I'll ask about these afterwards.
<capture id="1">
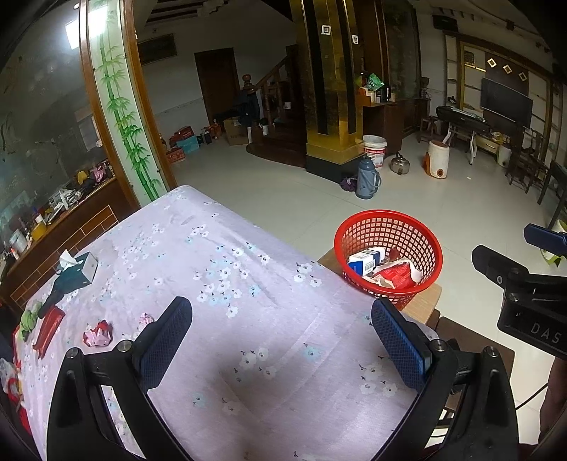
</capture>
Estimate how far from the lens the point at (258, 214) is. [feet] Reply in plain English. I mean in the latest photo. 6.1 ft, roughly.
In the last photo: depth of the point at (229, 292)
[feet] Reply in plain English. 1.2 ft, roughly.
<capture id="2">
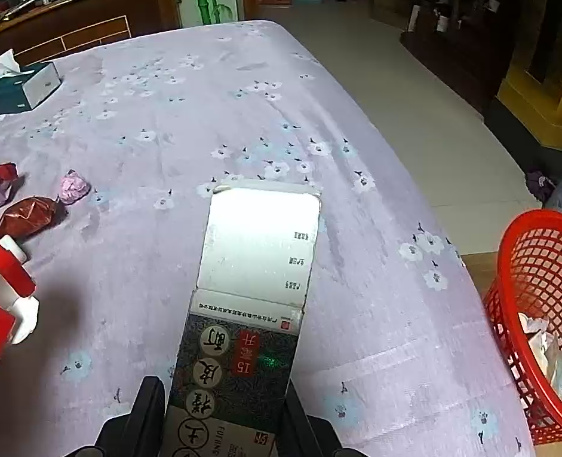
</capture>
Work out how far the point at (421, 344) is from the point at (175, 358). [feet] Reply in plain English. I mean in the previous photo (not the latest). ~1.1 ft
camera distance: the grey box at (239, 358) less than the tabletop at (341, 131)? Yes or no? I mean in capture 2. yes
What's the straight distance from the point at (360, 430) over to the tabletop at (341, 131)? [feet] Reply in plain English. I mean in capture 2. Estimated: 0.9 ft.
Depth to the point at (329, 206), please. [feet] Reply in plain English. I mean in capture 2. I'd estimate 1.0 ft.
